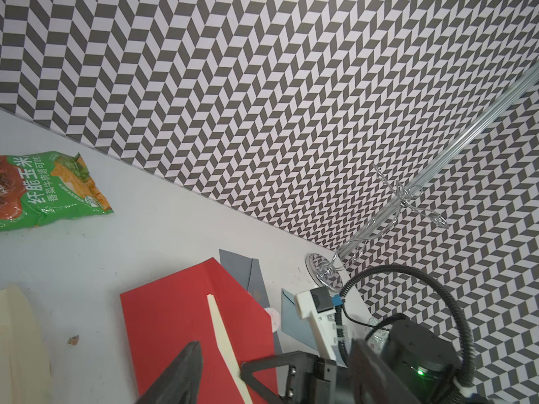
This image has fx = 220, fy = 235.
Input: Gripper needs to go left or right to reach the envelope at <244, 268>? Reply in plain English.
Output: To grasp the envelope at <244, 268>, the jaws have to slide left.
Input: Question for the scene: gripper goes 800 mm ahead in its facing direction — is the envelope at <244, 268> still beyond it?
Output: no
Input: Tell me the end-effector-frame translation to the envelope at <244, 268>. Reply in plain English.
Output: The hand-frame displacement from the fingertips to the envelope at <244, 268> is 48 mm to the left, 255 mm down and 362 mm forward.
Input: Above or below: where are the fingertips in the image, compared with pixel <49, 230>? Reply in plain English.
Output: The fingertips appear below pixel <49, 230> in the image.
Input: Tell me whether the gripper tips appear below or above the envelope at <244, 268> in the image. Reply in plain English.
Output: In the image, the gripper tips are below the envelope at <244, 268>.
